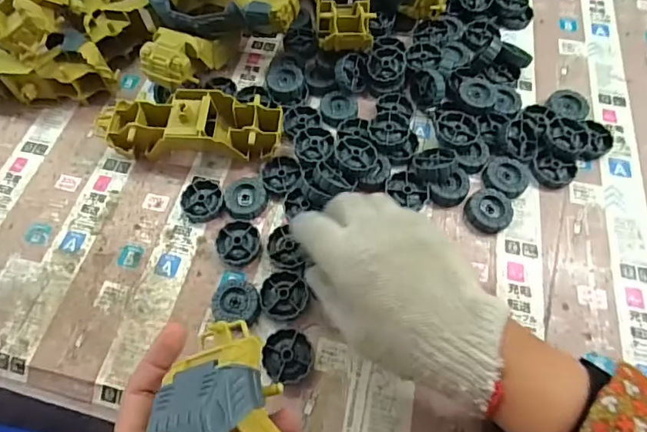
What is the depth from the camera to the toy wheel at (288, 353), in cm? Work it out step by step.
Edges: (288, 328), (288, 385)
True size across the view ~ 4.3 cm
Size in pixels = 385 - 328 = 57 px
Focal length ~ 480 px
Depth = focal length * true size / size in pixels = 480 * 4.3 / 57 = 36.2 cm
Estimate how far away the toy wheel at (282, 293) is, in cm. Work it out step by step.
Edges: (259, 295), (312, 295)
True size across the view ~ 4.3 cm
Size in pixels = 312 - 259 = 53 px
Depth = focal length * true size / size in pixels = 480 * 4.3 / 53 = 38.9 cm
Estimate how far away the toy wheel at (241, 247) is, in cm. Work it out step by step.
Edges: (238, 221), (238, 268)
True size across the view ~ 4.1 cm
Size in pixels = 268 - 221 = 47 px
Depth = focal length * true size / size in pixels = 480 * 4.1 / 47 = 41.9 cm
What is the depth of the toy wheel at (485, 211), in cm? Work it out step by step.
Edges: (463, 211), (513, 211)
True size across the view ~ 4.4 cm
Size in pixels = 513 - 463 = 50 px
Depth = focal length * true size / size in pixels = 480 * 4.4 / 50 = 42.2 cm
